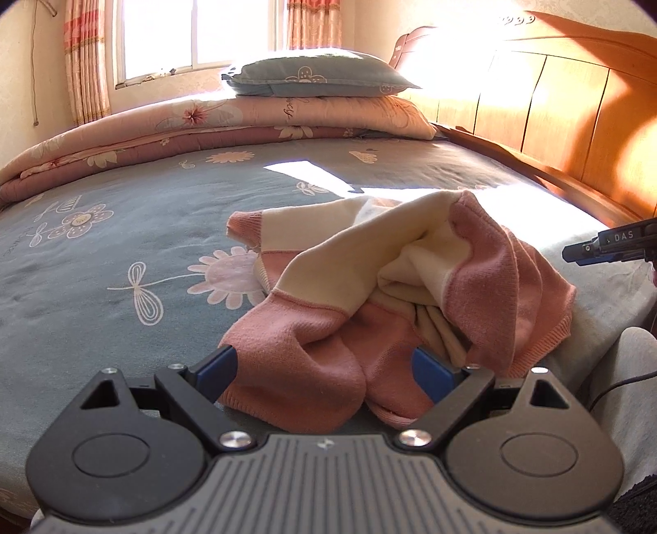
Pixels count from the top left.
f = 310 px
<question>Identify whichever of point (245, 271) and point (344, 162) lies farther from the camera.</question>
<answer>point (344, 162)</answer>
<question>From the camera's point of view, is point (499, 85) or point (354, 522) farther away?</question>
<answer>point (499, 85)</answer>
<question>Does the gap between the lens and point (164, 130) exceed 2000 mm?</question>
<answer>nope</answer>
<question>How far apart, point to point, are point (354, 522) and point (245, 271)? Report lengths in millimetres.</question>
<answer>roughly 350 mm</answer>
